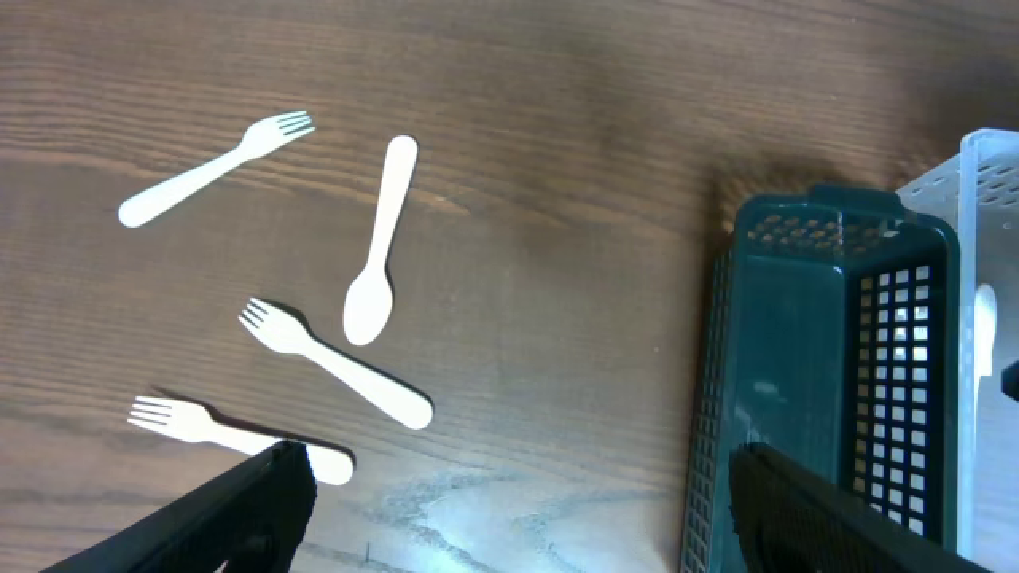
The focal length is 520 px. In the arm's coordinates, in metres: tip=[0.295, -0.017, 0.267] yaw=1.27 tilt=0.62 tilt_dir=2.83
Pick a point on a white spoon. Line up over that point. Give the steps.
White spoon: at (370, 295)
Where the gripper would land: (508, 399)
Offset right in the picture ≈ -0.103 m
Offset up in the picture ≈ 0.074 m
Picture right, in the arm's axes = (cos(yaw), sin(yaw)) = (cos(1.27), sin(1.27)) = (0.296, 0.955)
Picture up, in the arm's axes = (-sin(yaw), cos(yaw)) = (-0.955, 0.296)
Move = offset right · picture right + offset up · picture up = -0.103 · (0.296, 0.955) + 0.074 · (-0.955, 0.296) = (-0.101, -0.076) m
Target = tip + move = (0.295, -0.017) + (-0.101, -0.076) = (0.194, -0.093) m
Distance to move = √((-0.101)² + (-0.076)²) = 0.126 m
Lined up before moving (within 0.02 m)? 0.126 ≥ 0.02, so no
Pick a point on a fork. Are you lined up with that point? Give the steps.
Fork: at (281, 128)
Where the gripper would land: (508, 399)
Offset right in the picture ≈ -0.179 m
Offset up in the picture ≈ 0.204 m
Picture right, in the arm's axes = (cos(yaw), sin(yaw)) = (cos(1.27), sin(1.27)) = (0.296, 0.955)
Picture up, in the arm's axes = (-sin(yaw), cos(yaw)) = (-0.955, 0.296)
Move = offset right · picture right + offset up · picture up = -0.179 · (0.296, 0.955) + 0.204 · (-0.955, 0.296) = (-0.248, -0.111) m
Target = tip + move = (0.295, -0.017) + (-0.248, -0.111) = (0.047, -0.128) m
Distance to move = √((-0.248)² + (-0.111)²) = 0.272 m
Lined up (within 0.02 m)? 0.272 ≥ 0.02, so no
